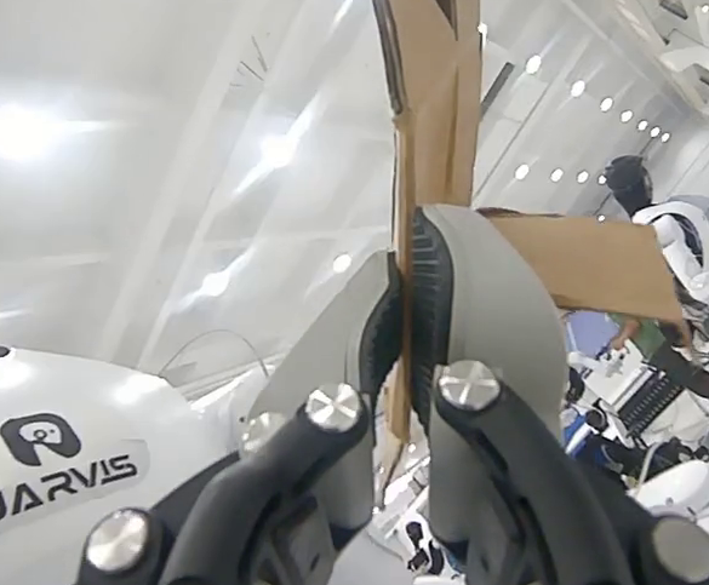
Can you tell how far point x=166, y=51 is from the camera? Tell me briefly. The depth of point x=166, y=51 is 4090 millimetres.
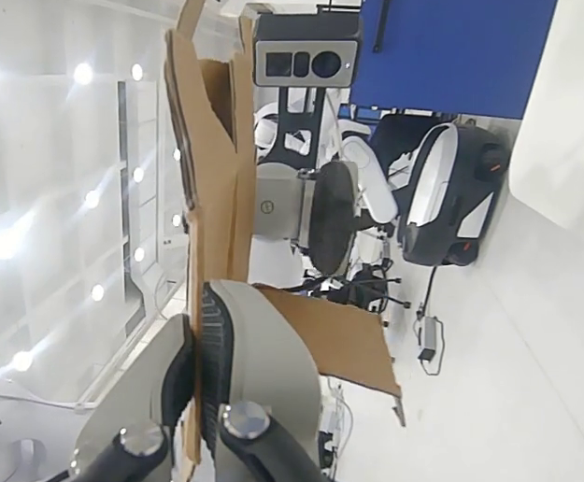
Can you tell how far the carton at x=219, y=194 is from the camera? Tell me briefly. The depth of the carton at x=219, y=194 is 136 millimetres.
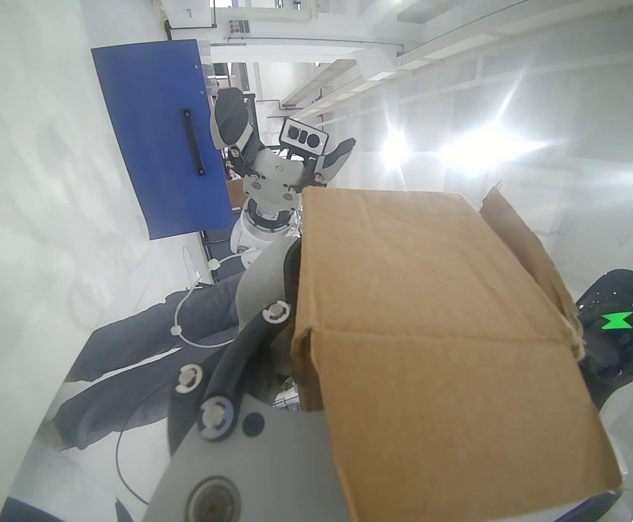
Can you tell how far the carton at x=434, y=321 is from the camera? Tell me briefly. The depth of the carton at x=434, y=321 is 67 millimetres.
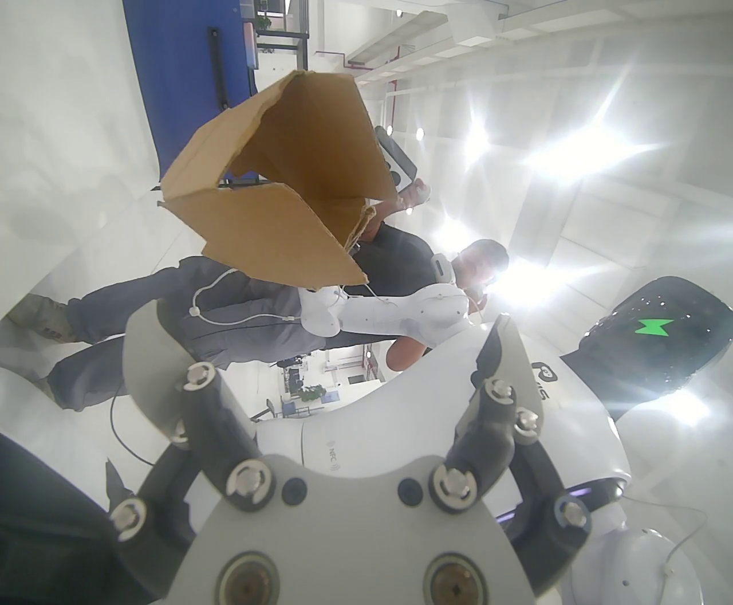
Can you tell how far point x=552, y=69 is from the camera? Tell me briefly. The depth of point x=552, y=69 is 4045 millimetres.
